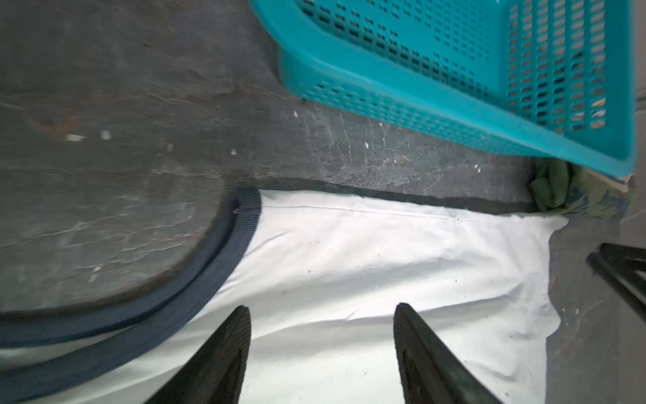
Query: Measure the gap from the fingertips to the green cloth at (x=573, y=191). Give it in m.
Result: about 0.394 meters
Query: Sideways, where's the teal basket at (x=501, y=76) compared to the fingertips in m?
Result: right 0.224 meters
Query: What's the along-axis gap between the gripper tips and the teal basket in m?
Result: about 0.252 meters
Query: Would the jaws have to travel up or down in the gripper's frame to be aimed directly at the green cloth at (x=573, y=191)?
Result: down
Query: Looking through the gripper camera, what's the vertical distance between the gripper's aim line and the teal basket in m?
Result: up 0.085 meters
